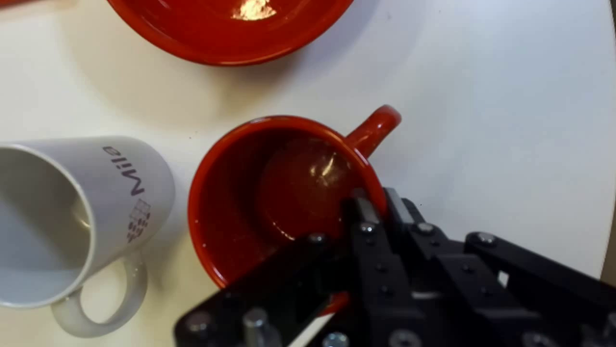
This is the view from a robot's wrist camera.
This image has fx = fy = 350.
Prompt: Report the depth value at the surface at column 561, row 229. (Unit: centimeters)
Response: 25.2

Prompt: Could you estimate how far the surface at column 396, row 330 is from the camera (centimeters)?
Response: 7.5

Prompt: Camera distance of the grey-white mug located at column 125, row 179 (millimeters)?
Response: 204

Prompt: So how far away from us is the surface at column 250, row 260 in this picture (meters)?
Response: 0.204

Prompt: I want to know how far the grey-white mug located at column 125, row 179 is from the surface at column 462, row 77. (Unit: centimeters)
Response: 22.5

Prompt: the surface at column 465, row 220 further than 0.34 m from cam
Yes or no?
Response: no

